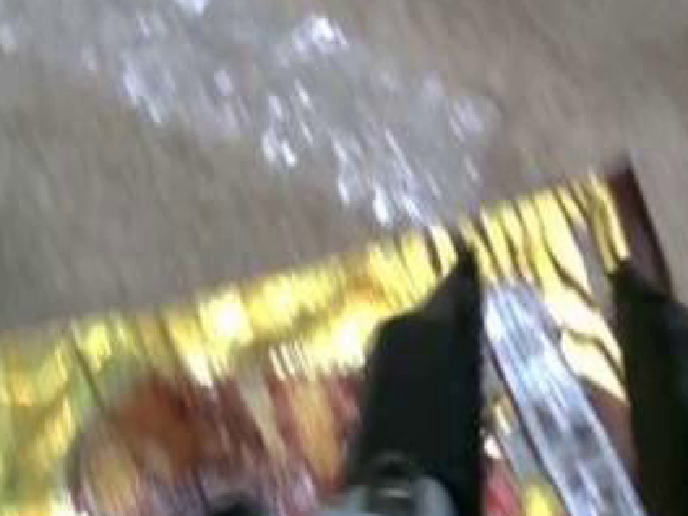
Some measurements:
How far does the camera sit from the gold wrapper @ (114, 463)?
A: 1 inch
B: 7 inches
C: 2 inches
D: 3 inches
Answer: B
How far does the camera sit from pixel (224, 377)?
A: 8 inches
B: 12 inches
Answer: A
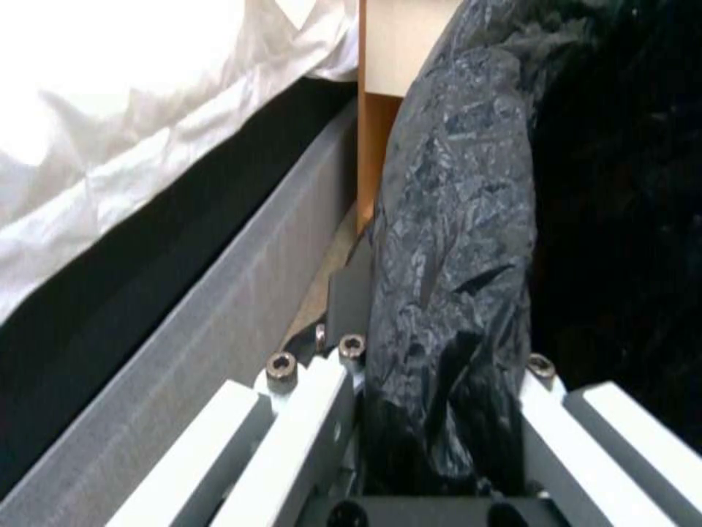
How far does the camera sit from pixel (270, 309)?
A: 13 inches
B: 23 inches
Answer: B
How far does the camera sit from the bin @ (461, 219)?
A: 2 inches
B: 4 inches
Answer: B
